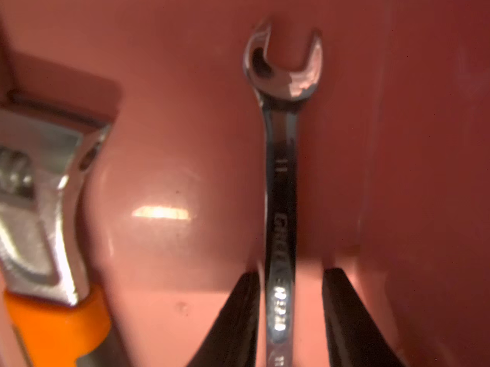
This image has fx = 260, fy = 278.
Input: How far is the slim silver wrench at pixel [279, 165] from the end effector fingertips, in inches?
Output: 2.0 inches.
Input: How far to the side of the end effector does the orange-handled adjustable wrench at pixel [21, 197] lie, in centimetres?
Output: 7.0 centimetres left.
